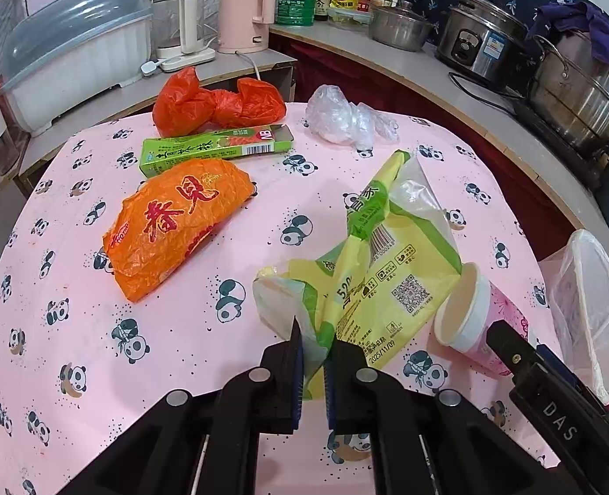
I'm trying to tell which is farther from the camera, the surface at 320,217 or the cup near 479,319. The surface at 320,217.
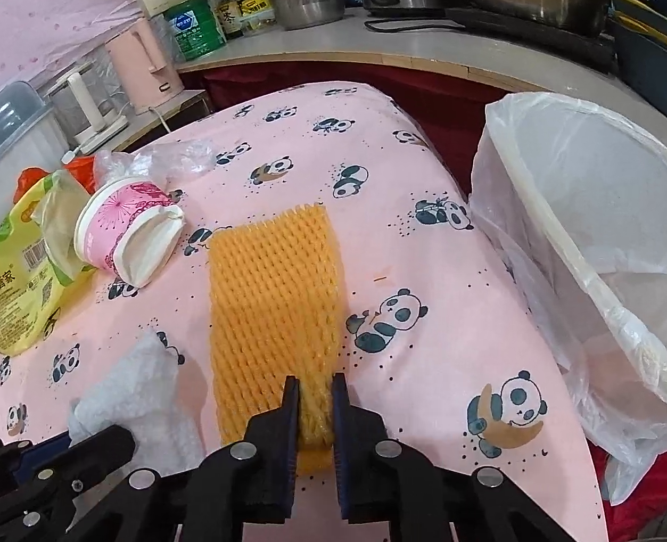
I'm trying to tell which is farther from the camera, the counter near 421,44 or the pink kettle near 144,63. The pink kettle.
